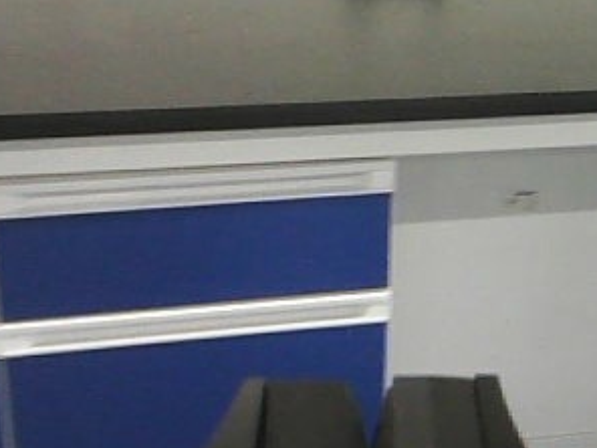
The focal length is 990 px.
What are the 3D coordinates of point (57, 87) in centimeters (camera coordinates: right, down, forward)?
(-21.8, -12.4, 92.3)

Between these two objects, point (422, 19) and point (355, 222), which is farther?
point (422, 19)

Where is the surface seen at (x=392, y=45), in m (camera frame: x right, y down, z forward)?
(0.106, -0.204, 1.134)

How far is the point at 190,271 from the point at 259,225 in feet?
0.262

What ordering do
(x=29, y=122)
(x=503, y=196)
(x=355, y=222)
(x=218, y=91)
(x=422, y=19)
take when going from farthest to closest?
(x=503, y=196), (x=422, y=19), (x=355, y=222), (x=218, y=91), (x=29, y=122)

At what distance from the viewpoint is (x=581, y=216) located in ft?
4.846

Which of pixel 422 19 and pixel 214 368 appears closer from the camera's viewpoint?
pixel 214 368

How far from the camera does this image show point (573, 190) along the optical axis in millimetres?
1457

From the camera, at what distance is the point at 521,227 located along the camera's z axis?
1.465 metres

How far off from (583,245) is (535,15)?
1.281 feet

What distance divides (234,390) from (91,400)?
5.46 inches

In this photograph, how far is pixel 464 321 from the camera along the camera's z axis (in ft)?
4.966

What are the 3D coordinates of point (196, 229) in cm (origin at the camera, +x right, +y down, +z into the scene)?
(-9.7, 0.5, 96.5)

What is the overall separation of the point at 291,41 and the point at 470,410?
3.424ft

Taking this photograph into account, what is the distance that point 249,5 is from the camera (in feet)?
4.235

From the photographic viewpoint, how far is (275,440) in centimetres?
10.4

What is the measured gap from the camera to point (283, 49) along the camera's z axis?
1093mm

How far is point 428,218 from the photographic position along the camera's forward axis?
143.0cm

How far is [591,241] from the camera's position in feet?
4.910

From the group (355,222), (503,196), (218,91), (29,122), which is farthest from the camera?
(503,196)

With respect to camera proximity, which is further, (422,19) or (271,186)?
(422,19)

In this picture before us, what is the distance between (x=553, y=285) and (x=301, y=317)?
24.43 inches

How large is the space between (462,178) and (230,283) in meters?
0.527
